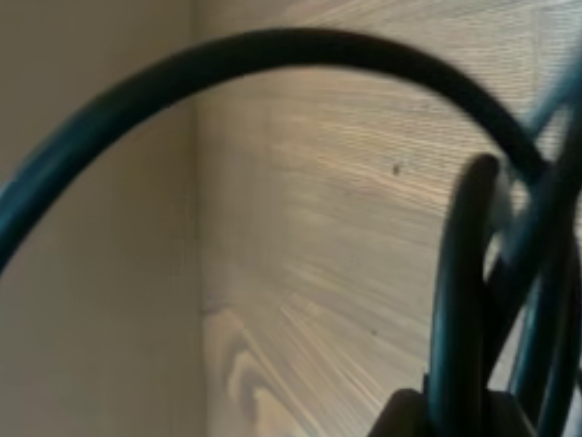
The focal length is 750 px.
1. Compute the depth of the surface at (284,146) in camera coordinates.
around 605mm
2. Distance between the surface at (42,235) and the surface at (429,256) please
around 551mm
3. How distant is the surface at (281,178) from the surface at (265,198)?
around 49mm
